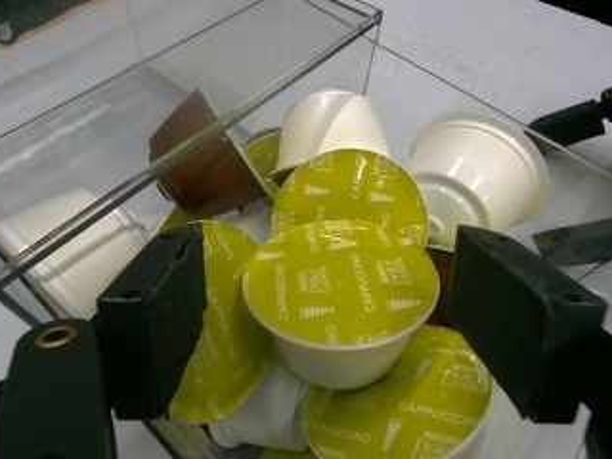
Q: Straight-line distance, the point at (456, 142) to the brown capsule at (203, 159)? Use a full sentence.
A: Measured point to point, the point at (456, 142) and the brown capsule at (203, 159) are 10.2 cm apart.
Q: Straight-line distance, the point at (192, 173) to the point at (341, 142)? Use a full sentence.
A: Measured point to point, the point at (192, 173) and the point at (341, 142) are 5.9 cm apart.
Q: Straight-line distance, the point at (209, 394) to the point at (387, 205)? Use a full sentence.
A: Measured point to point, the point at (209, 394) and the point at (387, 205) are 8.3 cm apart.
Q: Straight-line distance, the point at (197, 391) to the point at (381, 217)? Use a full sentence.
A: Measured point to point, the point at (197, 391) and the point at (381, 217) are 8.0 cm apart.
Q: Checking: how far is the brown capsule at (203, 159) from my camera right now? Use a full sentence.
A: From the lens, the brown capsule at (203, 159) is about 15.0 cm away.
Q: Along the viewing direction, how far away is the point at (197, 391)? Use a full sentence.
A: The point at (197, 391) lies at roughly 11.3 cm from the camera.
